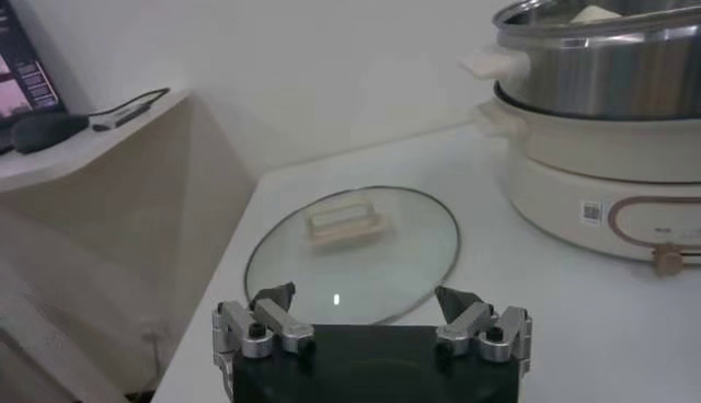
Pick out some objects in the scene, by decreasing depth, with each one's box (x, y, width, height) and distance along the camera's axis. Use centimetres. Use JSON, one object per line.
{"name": "black computer mouse", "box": [12, 113, 77, 41], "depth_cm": 48.7}
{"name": "glass pot lid", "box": [245, 186, 216, 138], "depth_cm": 44.8}
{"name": "white electric cooker", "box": [463, 0, 238, 275], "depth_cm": 28.2}
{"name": "stainless steel steamer pot", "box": [464, 0, 237, 120], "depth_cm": 24.9}

